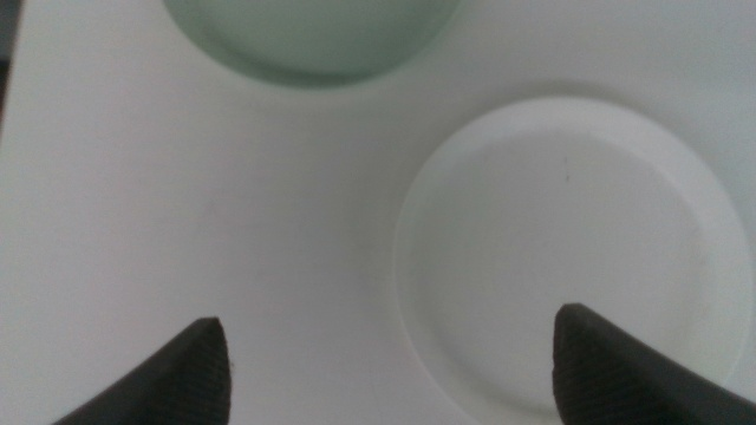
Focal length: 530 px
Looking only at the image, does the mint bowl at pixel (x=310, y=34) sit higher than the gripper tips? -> yes
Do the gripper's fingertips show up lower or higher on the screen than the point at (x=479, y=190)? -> lower
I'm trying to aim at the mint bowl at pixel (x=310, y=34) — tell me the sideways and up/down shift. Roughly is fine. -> 0.04 meters left; 0.06 meters up
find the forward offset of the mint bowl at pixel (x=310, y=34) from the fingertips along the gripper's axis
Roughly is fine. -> 0.24 meters
